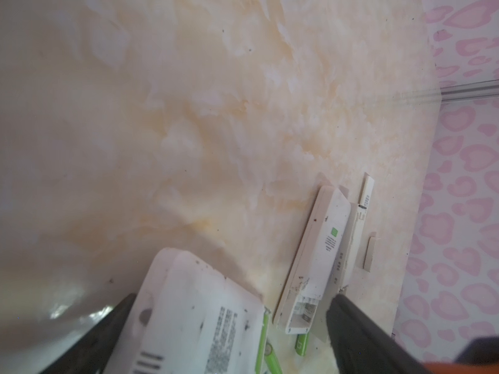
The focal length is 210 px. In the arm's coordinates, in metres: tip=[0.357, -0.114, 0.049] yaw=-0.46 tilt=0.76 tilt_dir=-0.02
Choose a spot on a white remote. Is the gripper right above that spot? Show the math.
White remote: pixel (195, 307)
Spot straight below the gripper: (222, 299)
Offset right in the picture ~ -0.015 m
Offset up in the picture ~ 0.005 m (measured parallel to the ground, though from here the point appears below the landing spot)
Picture right, in the arm's axes = (cos(yaw), sin(yaw)) = (cos(-0.46), sin(-0.46)) = (0.896, -0.444)
Picture up, in the arm's axes = (-sin(yaw), cos(yaw)) = (0.444, 0.896)
Move = offset right * picture right + offset up * picture up = -0.015 * (0.896, -0.444) + 0.005 * (0.444, 0.896) = (-0.011, 0.011) m
New position = tip + move = (0.357, -0.114) + (-0.011, 0.011) = (0.346, -0.103) m
Distance to move = sqrt((-0.011)**2 + 0.011**2) = 0.016 m
Lined up (within 0.02 m)? 0.016 < 0.02, so yes
